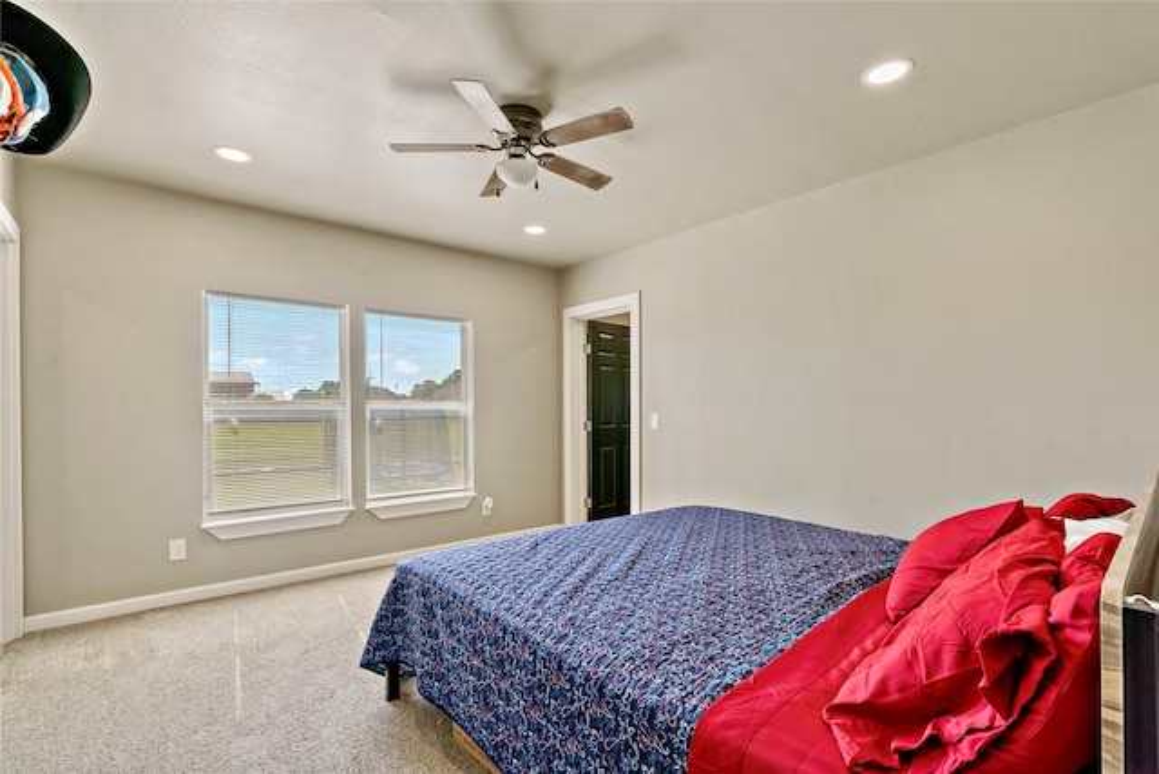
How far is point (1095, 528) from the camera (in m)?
1.514
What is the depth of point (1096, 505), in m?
1.905
